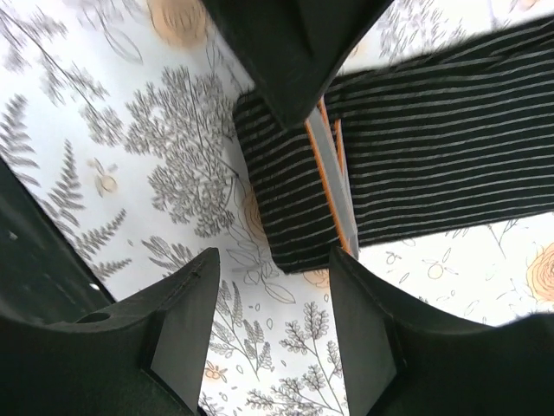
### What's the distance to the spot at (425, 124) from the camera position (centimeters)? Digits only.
16.7

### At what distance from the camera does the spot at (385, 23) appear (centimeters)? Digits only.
16.1

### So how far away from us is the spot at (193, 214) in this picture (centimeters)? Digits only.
18.2

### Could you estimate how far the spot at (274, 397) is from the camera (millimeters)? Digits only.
216

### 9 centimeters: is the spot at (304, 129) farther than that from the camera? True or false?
True.

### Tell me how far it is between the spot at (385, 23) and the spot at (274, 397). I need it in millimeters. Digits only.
222

